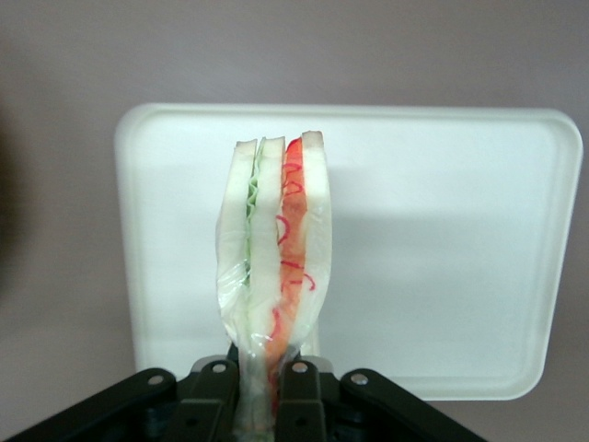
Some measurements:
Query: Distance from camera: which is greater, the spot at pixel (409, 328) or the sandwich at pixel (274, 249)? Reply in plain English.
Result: Comparing the sandwich at pixel (274, 249) and the spot at pixel (409, 328), the more distant object is the spot at pixel (409, 328).
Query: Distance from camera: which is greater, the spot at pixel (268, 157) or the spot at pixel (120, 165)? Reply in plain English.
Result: Comparing the spot at pixel (120, 165) and the spot at pixel (268, 157), the more distant object is the spot at pixel (120, 165).
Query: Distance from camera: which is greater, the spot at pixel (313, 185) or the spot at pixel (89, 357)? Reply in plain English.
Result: Comparing the spot at pixel (89, 357) and the spot at pixel (313, 185), the more distant object is the spot at pixel (89, 357).
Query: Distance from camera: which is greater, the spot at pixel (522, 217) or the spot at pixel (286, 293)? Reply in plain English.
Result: Comparing the spot at pixel (286, 293) and the spot at pixel (522, 217), the more distant object is the spot at pixel (522, 217).
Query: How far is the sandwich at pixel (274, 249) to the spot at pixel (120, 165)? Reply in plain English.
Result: The spot at pixel (120, 165) lies at a distance from the sandwich at pixel (274, 249) of about 222 millimetres.
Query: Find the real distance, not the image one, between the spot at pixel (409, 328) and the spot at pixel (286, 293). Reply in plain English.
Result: The distance from the spot at pixel (409, 328) to the spot at pixel (286, 293) is 241 millimetres.
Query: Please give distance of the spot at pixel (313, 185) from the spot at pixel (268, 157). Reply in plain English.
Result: Going straight from the spot at pixel (313, 185) to the spot at pixel (268, 157) covers 27 millimetres.
